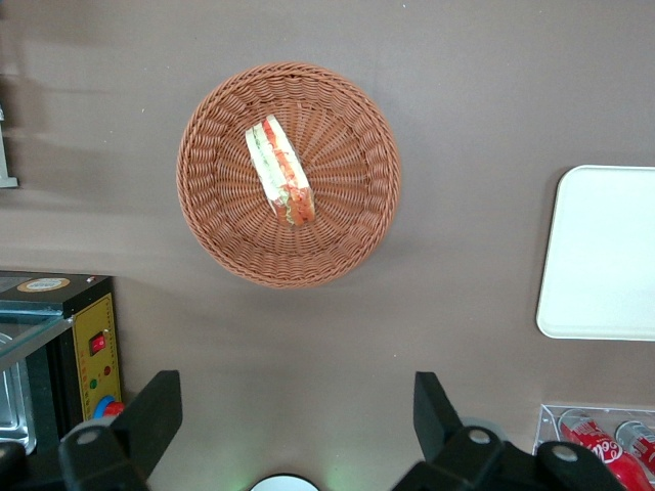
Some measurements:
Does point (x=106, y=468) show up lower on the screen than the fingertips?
Yes.
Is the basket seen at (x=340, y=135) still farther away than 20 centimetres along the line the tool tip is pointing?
Yes
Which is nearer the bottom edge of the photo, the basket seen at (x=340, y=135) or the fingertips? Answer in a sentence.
The fingertips are nearer the bottom of the photo than the basket seen at (x=340, y=135).
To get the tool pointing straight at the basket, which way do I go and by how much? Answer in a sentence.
The sideways and vertical offset from the gripper's axis to the basket is 2.8 centimetres right and 14.5 centimetres up.
